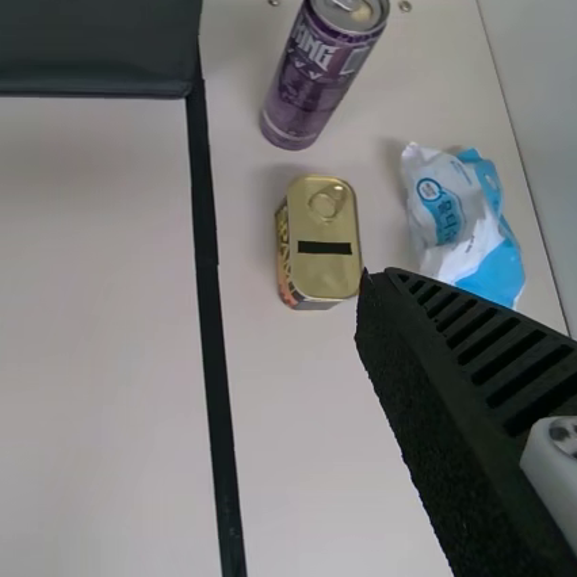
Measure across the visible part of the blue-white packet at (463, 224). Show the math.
Real span ≈ 7.6 cm
Opposite edges: (411, 236), (503, 216)
Span in the image = √((503 - 411)² + (236 - 216)²) = 94 px
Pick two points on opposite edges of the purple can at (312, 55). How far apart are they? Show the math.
Real span ≈ 5.5 cm
Opposite edges: (286, 44), (357, 75)
Span in the image = √((357 - 286)² + (75 - 44)²) = 77 px
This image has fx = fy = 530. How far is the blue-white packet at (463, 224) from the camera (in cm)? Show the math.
Depth = focal length · real span / span in the image = 530 · 7.6 / 94 = 42.9 cm
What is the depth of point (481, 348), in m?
0.086
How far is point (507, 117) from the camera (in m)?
0.525
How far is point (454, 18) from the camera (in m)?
0.558
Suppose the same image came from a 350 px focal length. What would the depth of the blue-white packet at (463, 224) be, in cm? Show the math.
Depth = focal length · real span / span in the image = 350 · 7.6 / 94 = 28.3 cm
